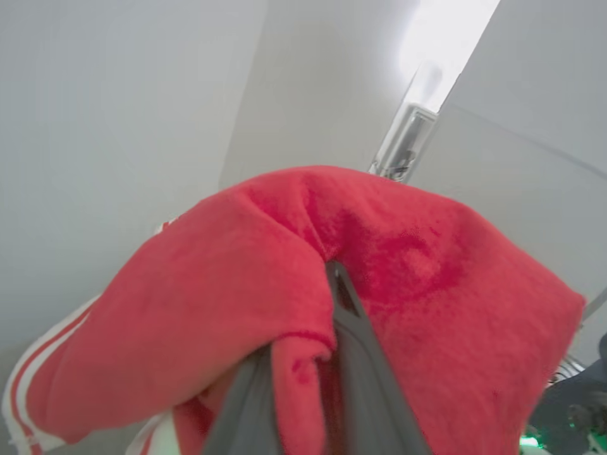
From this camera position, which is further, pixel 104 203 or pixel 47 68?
pixel 104 203

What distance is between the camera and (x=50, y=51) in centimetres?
27.8

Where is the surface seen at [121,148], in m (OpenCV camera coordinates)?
(-0.224, -0.098, 0.387)

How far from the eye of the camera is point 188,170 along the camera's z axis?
1.598ft

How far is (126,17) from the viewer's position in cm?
30.7

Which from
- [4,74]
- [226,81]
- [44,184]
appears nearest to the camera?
[4,74]

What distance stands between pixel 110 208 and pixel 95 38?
0.21m

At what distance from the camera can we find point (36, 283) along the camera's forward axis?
0.40m

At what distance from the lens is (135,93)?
36.0 cm

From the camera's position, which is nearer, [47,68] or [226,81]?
[47,68]

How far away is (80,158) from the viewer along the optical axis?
1.168ft

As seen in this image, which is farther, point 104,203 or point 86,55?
point 104,203

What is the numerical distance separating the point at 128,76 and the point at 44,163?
0.13 metres

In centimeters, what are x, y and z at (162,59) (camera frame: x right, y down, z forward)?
(-16.4, -19.6, 36.0)

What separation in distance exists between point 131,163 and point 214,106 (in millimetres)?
141

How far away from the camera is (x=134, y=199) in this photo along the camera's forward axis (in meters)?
0.44

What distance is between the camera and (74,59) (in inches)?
11.67

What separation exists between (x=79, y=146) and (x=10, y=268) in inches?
6.60

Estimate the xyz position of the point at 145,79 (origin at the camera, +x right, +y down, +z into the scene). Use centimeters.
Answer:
(-18.3, -17.1, 35.8)

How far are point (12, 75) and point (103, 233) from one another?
221mm

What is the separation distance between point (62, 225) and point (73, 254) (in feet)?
0.17

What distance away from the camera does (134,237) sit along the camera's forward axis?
1.577ft

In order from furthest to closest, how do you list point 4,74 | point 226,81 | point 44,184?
1. point 226,81
2. point 44,184
3. point 4,74
